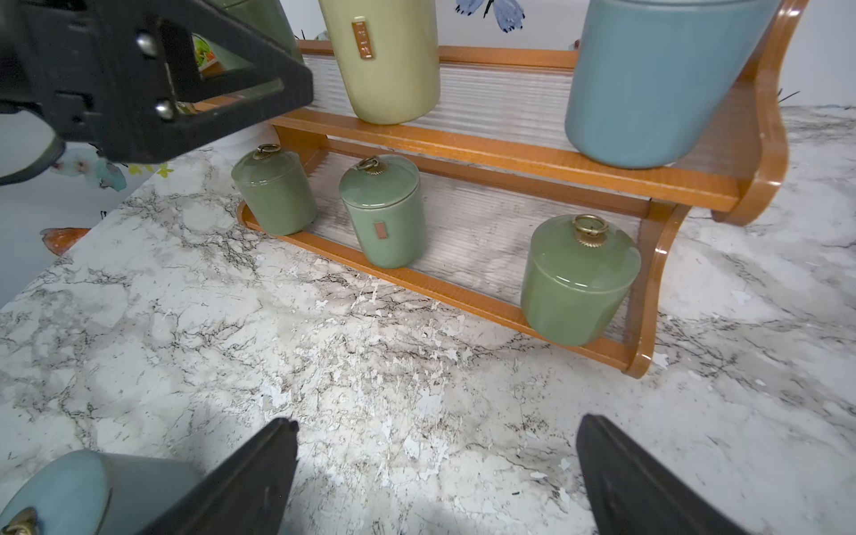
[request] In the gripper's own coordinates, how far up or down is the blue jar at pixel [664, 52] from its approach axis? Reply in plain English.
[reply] That's 107 mm up, gripper frame.
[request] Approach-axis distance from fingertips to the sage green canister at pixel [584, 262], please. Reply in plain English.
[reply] Roughly 128 mm ahead of the tips.
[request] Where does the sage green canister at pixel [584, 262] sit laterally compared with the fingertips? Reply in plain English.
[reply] Roughly 102 mm right for the sage green canister at pixel [584, 262].
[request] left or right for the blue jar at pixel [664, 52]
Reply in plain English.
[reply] My answer: right.
